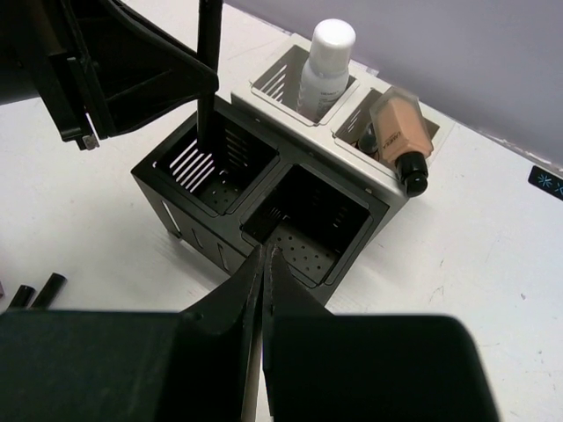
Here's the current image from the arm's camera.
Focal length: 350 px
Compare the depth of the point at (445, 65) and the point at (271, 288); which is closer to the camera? point at (271, 288)
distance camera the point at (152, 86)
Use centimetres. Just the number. 20.4
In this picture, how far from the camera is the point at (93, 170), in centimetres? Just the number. 42.2
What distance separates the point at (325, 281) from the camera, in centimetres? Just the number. 25.3
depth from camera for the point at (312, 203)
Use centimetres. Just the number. 32.9
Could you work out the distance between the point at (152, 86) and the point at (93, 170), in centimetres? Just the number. 26.8
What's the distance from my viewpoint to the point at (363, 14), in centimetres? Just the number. 47.6
